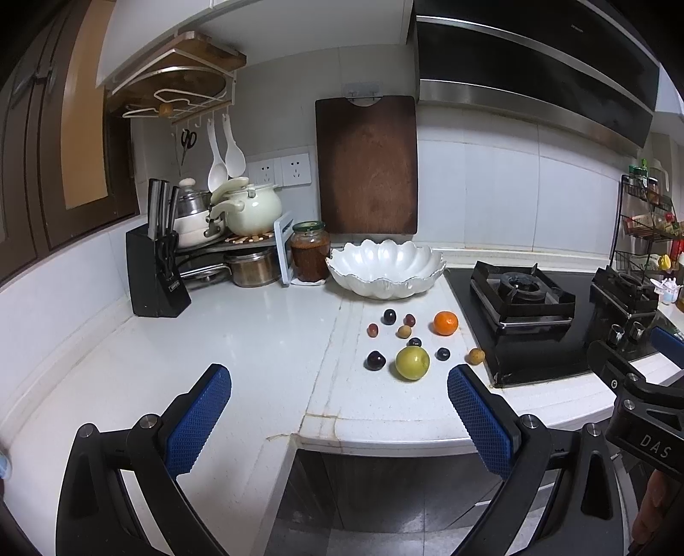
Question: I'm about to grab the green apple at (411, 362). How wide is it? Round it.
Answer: 5 cm

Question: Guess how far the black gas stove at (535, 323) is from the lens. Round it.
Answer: 41 cm

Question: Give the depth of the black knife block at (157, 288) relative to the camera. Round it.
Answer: 51 cm

